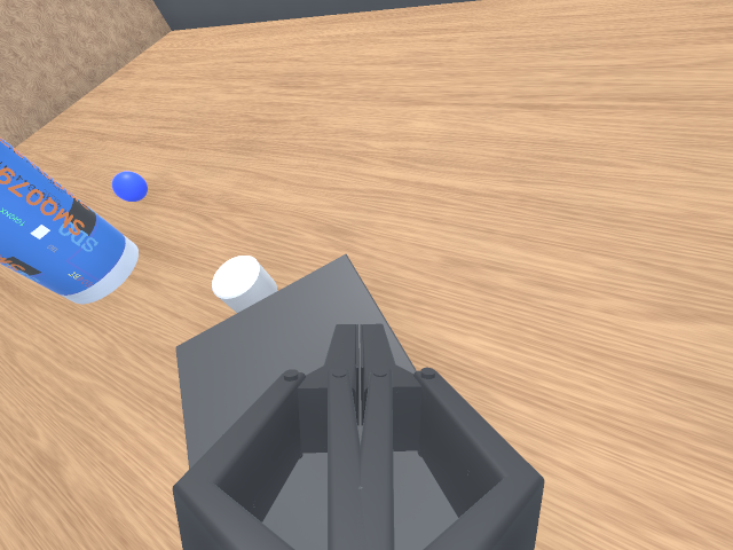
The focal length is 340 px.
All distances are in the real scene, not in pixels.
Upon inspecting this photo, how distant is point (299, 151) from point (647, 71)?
1.010ft

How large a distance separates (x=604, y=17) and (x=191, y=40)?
2.153ft

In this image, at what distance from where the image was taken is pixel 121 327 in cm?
26.7

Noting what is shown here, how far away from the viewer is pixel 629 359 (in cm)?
16.9

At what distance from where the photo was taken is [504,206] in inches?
9.48

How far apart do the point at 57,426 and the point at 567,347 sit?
0.323m

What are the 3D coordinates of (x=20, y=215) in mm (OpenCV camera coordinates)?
(-232, -39, 229)

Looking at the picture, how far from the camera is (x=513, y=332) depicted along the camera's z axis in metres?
0.190

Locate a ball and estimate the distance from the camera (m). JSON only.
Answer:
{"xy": [129, 186], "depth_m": 0.343}

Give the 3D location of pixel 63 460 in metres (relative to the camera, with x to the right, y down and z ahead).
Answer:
(-0.190, 0.116, 0.215)

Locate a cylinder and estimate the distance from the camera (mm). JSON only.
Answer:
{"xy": [242, 283], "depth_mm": 222}

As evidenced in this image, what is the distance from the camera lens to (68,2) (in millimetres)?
560

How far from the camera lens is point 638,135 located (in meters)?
0.247

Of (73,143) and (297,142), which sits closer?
(297,142)

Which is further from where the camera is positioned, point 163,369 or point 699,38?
point 699,38

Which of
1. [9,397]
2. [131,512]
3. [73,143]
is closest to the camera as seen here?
[131,512]

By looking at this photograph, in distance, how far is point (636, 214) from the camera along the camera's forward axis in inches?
8.35

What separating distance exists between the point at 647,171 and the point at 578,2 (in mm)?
269

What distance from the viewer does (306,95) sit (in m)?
0.404
